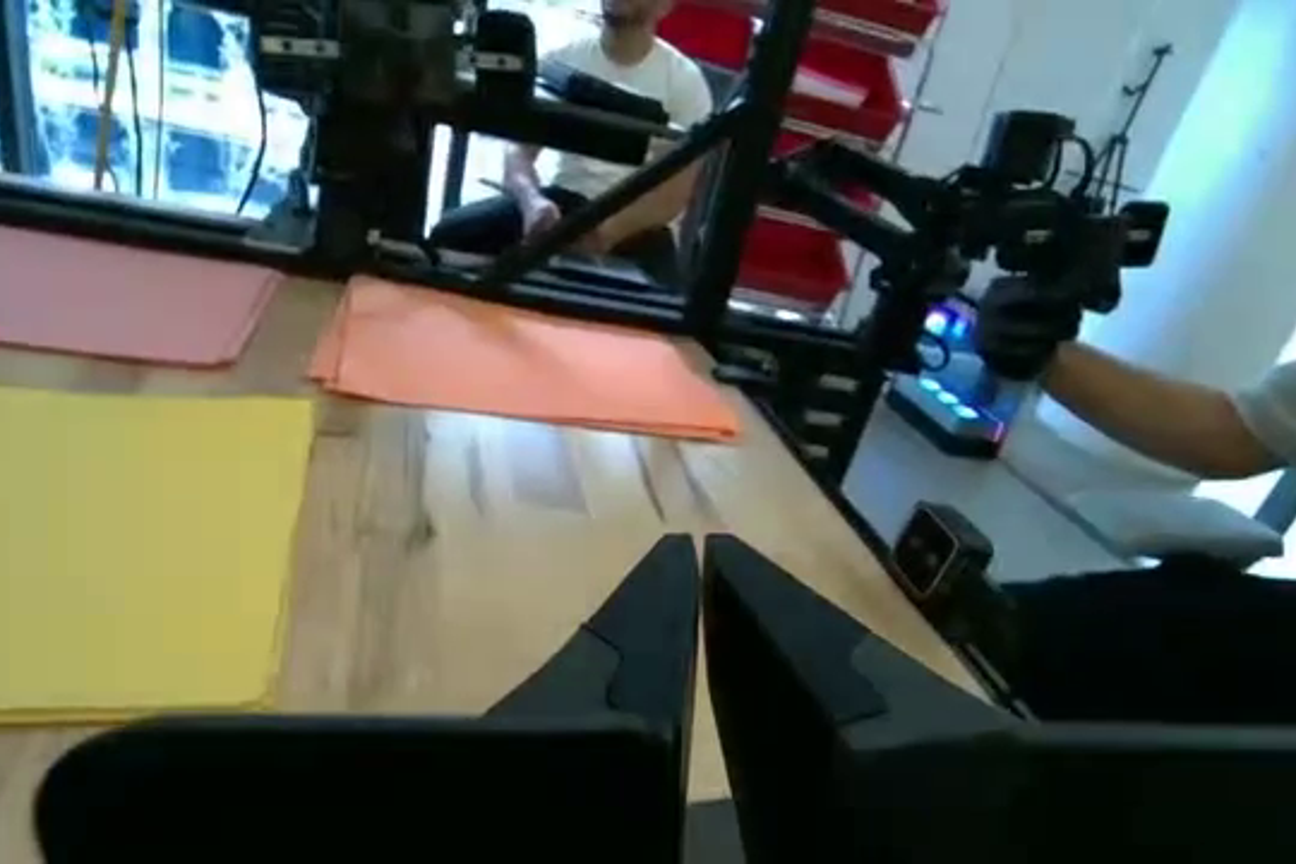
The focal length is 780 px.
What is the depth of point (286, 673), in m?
0.317
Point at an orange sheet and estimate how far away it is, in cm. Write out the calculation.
Pixel: (423, 346)
Endpoints: (325, 331), (721, 397)
Apparent size = √((721 - 325)² + (397 - 331)²) = 401 px
Actual size ≈ 33.8 cm
Depth = focal length × actual size / apparent size = 780 × 33.8 / 401 = 65.7 cm
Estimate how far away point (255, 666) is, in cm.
31.2
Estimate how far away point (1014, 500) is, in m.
2.848
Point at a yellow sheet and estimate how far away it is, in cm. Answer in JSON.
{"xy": [78, 517], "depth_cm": 36.0}
